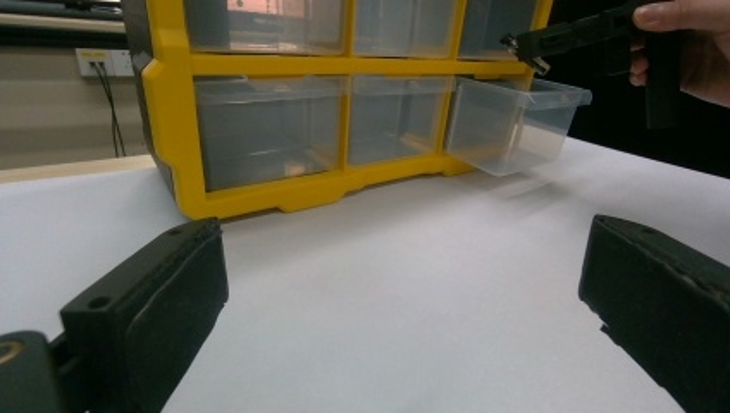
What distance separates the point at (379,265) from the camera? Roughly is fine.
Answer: 26cm.
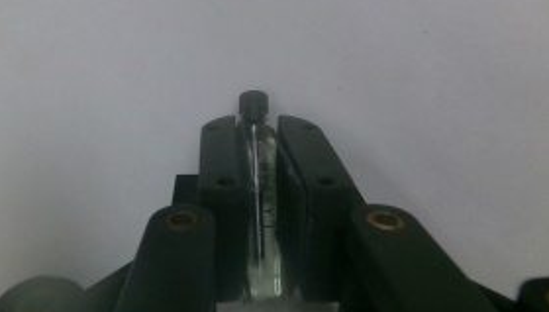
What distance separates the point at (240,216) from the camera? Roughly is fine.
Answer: 8cm.
